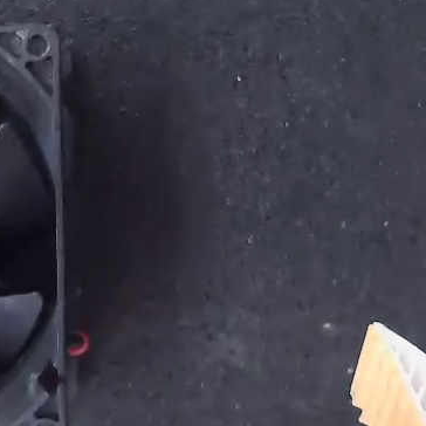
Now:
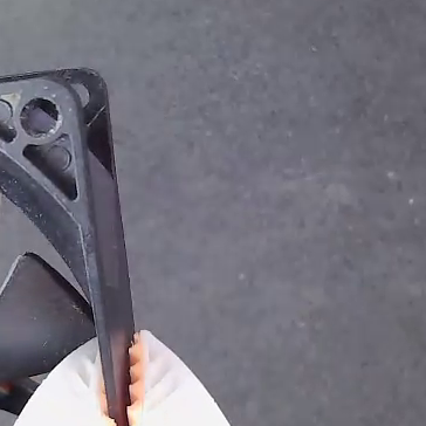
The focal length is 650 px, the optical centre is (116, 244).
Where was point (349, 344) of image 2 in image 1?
out of view
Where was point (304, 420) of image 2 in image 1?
out of view
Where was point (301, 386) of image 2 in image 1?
out of view
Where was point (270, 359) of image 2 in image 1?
out of view
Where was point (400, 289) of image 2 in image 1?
out of view
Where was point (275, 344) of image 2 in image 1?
out of view
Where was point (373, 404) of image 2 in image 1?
out of view
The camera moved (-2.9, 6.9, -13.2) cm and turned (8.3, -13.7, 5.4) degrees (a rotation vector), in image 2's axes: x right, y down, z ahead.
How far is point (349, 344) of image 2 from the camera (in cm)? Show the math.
Same point in image 1: out of view, so can't triangulate
Depth by eye: about 28.7 cm
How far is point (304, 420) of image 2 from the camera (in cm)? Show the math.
Same point in image 1: out of view, so can't triangulate
Depth by eye: about 29.5 cm
